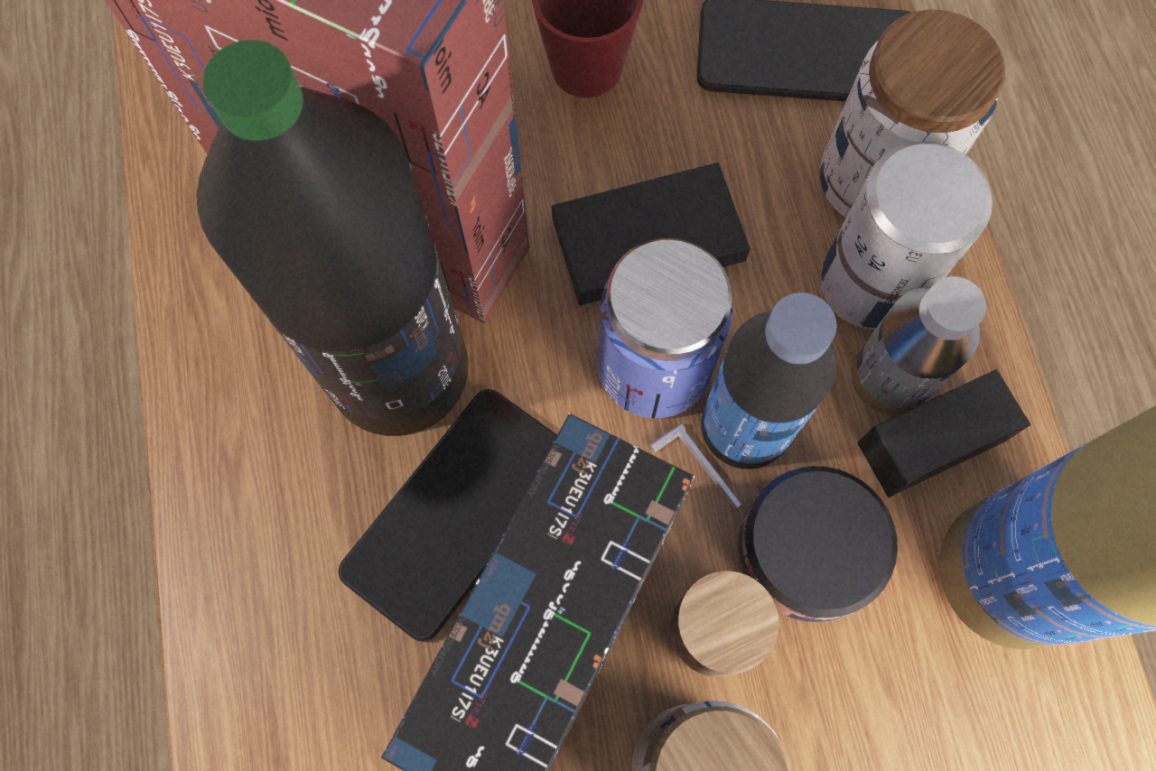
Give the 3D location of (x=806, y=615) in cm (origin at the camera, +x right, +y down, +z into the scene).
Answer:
(12.5, 12.6, 58.2)

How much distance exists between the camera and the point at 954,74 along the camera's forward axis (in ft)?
1.866

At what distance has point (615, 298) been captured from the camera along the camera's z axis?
545 millimetres

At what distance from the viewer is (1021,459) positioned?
63.9 centimetres

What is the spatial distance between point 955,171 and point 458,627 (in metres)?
0.352

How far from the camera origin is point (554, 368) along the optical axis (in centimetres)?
65.7

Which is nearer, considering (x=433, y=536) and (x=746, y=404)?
(x=746, y=404)

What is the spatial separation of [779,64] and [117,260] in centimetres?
132.4

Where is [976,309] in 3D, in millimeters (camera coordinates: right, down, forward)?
(203, -39, 541)

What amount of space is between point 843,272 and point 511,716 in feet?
1.109

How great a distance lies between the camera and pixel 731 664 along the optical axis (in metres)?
0.552

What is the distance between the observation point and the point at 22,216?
1.732m

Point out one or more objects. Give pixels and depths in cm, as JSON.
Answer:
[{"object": "can", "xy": [818, 543], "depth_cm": 58.9}, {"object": "phone", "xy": [786, 47], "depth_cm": 71.7}]

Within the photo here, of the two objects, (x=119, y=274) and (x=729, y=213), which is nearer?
(x=729, y=213)

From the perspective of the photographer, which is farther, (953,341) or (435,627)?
(435,627)

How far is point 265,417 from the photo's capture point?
0.648 m

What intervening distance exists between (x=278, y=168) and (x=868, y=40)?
0.478 metres

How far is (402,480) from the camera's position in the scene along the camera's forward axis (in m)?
0.636
